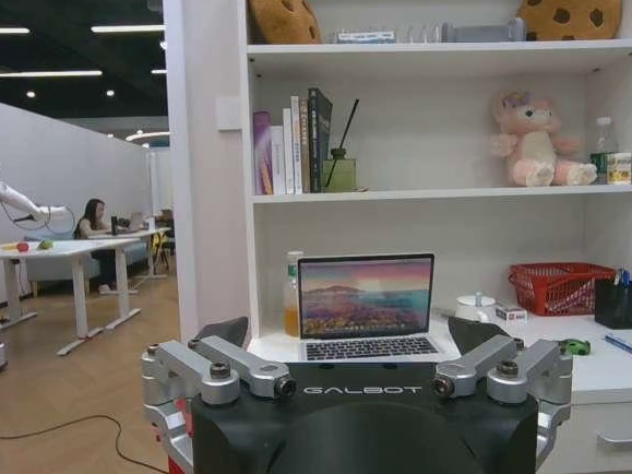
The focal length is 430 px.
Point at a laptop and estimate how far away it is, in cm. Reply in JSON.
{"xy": [366, 306], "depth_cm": 95.3}
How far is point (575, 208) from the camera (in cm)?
127.3
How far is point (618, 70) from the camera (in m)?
1.12
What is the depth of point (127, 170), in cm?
577.4
